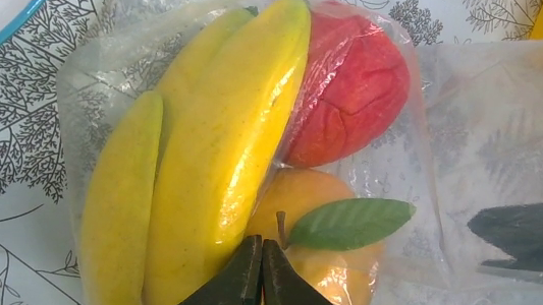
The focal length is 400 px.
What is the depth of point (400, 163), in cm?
26.7
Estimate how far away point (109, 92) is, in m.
0.162
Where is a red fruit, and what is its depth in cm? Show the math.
Pixel: (356, 83)
Opposite edges: (340, 158), (366, 19)
Apparent size = √((366 - 340)² + (158 - 19)²) = 141 px
True size ≈ 5.5 cm
Depth = focal length · true size / apparent size = 400 · 5.5 / 141 = 15.6 cm
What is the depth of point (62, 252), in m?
0.169
